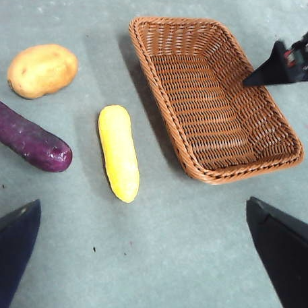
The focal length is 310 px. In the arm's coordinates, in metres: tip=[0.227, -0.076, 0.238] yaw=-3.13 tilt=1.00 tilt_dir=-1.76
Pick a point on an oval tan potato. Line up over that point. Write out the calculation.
Oval tan potato: at (42, 70)
Going straight down, the gripper lands at: (80, 298)
Offset right in the image ≈ -0.083 m
Offset up in the image ≈ 0.248 m
Image right, in the arm's axes = (cos(yaw), sin(yaw)) = (cos(-3.13), sin(-3.13)) = (-1.000, -0.012)
Image up, in the arm's axes = (-sin(yaw), cos(yaw)) = (0.012, -1.000)
Move = offset right × image right + offset up × image up = -0.083 × (-1.000, -0.012) + 0.248 × (0.012, -1.000) = (0.086, -0.247) m
Goal = tip + move = (0.227, -0.076) + (0.086, -0.247) = (0.313, -0.323) m
Distance to move = √(0.086² + (-0.247)²) = 0.262 m
Already lined up (within 0.02 m)? 0.262 ≥ 0.02, so no
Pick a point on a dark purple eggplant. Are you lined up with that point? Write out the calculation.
Dark purple eggplant: at (15, 127)
Going straight down, the gripper lands at: (80, 298)
Offset right in the image ≈ -0.098 m
Offset up in the image ≈ 0.166 m
Image right, in the arm's axes = (cos(yaw), sin(yaw)) = (cos(-3.13), sin(-3.13)) = (-1.000, -0.012)
Image up, in the arm's axes = (-sin(yaw), cos(yaw)) = (0.012, -1.000)
Move = offset right × image right + offset up × image up = -0.098 × (-1.000, -0.012) + 0.166 × (0.012, -1.000) = (0.100, -0.165) m
Goal = tip + move = (0.227, -0.076) + (0.100, -0.165) = (0.327, -0.241) m
Distance to move = √(0.100² + (-0.165)²) = 0.193 m
Lined up (within 0.02 m)? 0.193 ≥ 0.02, so no
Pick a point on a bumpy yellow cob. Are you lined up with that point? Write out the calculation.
Bumpy yellow cob: at (119, 152)
Going straight down, the gripper lands at: (80, 298)
Offset right in the image ≈ 0.024 m
Offset up in the image ≈ 0.155 m
Image right, in the arm's axes = (cos(yaw), sin(yaw)) = (cos(-3.13), sin(-3.13)) = (-1.000, -0.012)
Image up, in the arm's axes = (-sin(yaw), cos(yaw)) = (0.012, -1.000)
Move = offset right × image right + offset up × image up = 0.024 × (-1.000, -0.012) + 0.155 × (0.012, -1.000) = (-0.022, -0.155) m
Goal = tip + move = (0.227, -0.076) + (-0.022, -0.155) = (0.205, -0.231) m
Distance to move = √((-0.022)² + (-0.155)²) = 0.157 m
Lined up (within 0.02 m)? 0.157 ≥ 0.02, so no
